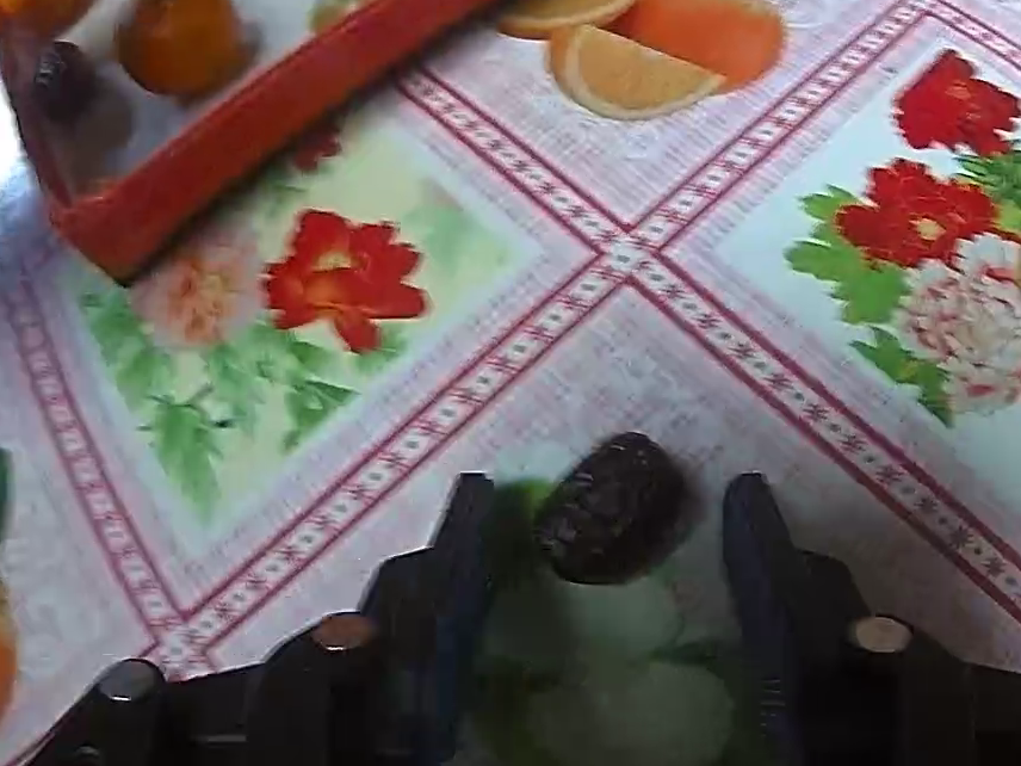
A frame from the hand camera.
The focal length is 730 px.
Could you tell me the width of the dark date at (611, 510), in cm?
2.9 centimetres.

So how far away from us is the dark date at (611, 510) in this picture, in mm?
118 millimetres.

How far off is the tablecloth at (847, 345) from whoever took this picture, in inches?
5.5 inches.

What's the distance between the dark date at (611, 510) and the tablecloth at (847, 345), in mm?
58 millimetres.

